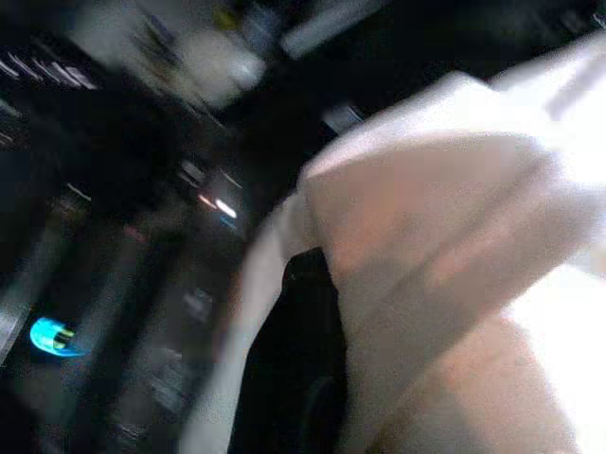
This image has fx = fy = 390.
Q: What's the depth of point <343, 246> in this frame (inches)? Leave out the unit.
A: 3.0
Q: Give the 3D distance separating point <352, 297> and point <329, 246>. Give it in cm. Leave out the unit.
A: 1.4
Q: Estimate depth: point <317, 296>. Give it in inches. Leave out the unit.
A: 2.7
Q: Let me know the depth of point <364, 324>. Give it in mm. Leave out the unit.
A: 63
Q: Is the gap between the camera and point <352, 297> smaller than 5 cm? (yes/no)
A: No.
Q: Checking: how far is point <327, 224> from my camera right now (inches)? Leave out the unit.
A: 3.2
